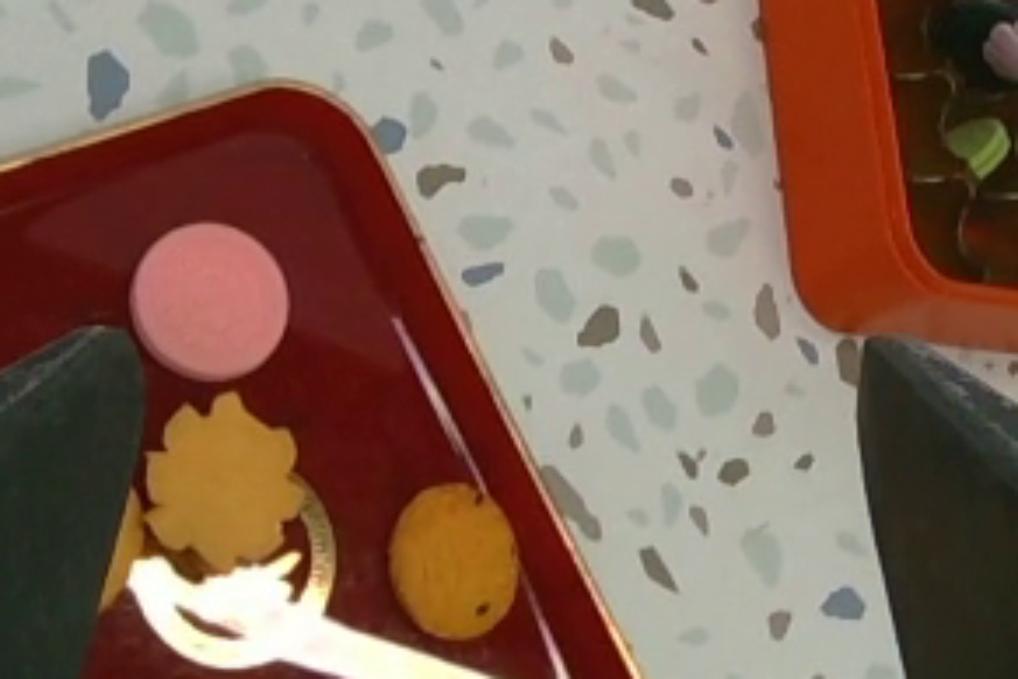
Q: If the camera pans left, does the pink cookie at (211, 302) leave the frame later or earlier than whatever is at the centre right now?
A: later
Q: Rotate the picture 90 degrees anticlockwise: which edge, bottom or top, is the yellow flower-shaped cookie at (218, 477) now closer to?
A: bottom
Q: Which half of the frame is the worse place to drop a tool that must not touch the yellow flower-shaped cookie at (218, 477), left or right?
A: left
